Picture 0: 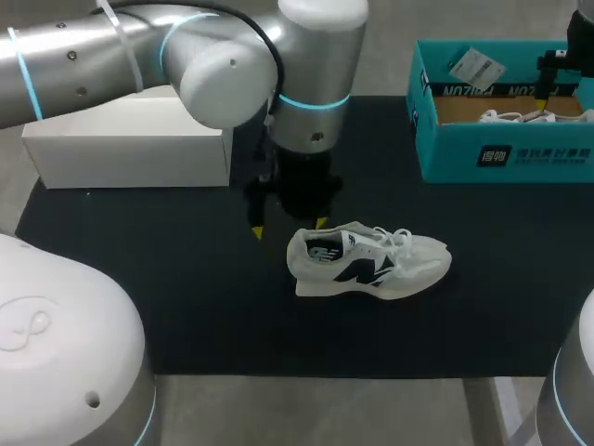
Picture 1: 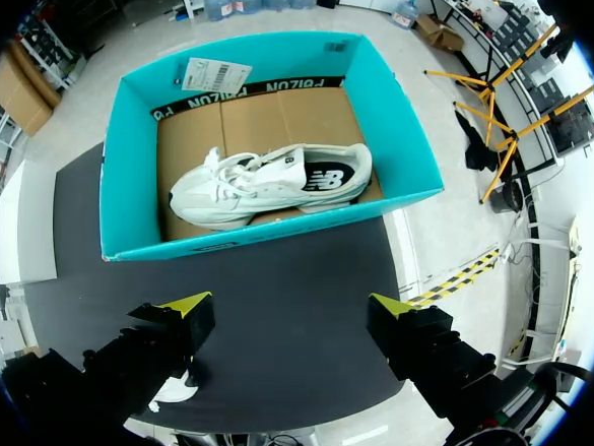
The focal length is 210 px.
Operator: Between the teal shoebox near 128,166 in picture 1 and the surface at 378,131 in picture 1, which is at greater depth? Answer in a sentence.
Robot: For the teal shoebox near 128,166 in picture 1 versus the surface at 378,131 in picture 1, the deeper object is the surface at 378,131 in picture 1.
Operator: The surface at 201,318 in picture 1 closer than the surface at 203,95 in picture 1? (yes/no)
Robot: yes
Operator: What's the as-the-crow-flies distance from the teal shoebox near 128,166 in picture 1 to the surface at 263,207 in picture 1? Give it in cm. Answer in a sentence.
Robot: The distance from the teal shoebox near 128,166 in picture 1 to the surface at 263,207 in picture 1 is 21.5 cm.
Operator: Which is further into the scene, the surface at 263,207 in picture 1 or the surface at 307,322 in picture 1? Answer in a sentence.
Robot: Of the surface at 263,207 in picture 1 and the surface at 307,322 in picture 1, the one farther from the camera is the surface at 307,322 in picture 1.
